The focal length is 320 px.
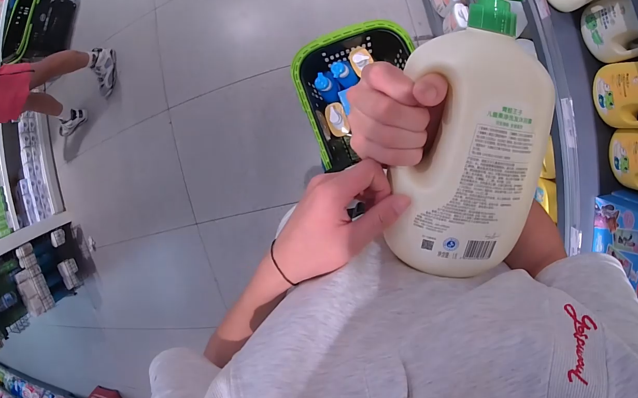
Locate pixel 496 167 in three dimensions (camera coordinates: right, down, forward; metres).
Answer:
(0.124, -0.025, 0.199)

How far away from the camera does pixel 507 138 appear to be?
188 millimetres

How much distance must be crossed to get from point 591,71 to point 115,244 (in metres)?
2.197

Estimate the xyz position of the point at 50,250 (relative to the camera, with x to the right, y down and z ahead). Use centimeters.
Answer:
(-164.4, 25.9, 141.1)

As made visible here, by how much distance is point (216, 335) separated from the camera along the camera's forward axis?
0.336 meters

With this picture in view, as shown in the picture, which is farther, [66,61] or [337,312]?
[66,61]

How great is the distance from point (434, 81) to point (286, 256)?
0.588ft

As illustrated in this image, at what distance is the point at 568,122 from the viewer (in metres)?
0.482

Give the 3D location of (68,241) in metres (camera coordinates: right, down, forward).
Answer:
(-1.510, 0.211, 1.463)

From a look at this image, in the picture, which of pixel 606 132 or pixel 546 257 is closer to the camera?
pixel 546 257

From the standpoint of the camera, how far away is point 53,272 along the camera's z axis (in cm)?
142.9

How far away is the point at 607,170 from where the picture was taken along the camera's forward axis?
48.9 cm

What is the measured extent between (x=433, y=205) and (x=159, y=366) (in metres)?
0.322

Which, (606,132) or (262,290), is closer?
(262,290)

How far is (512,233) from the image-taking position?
0.234 metres

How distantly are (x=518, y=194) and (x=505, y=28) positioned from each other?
0.408 feet

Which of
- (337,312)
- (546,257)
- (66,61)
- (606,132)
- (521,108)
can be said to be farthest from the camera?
(66,61)

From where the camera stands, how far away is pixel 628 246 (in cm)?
39.2

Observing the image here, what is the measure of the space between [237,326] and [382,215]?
195 millimetres

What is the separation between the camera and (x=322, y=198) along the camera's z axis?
238 mm

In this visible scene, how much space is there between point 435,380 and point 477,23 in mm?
234

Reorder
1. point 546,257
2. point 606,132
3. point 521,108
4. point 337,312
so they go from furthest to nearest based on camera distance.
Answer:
point 606,132
point 546,257
point 337,312
point 521,108

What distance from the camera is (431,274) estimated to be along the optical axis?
0.263 metres
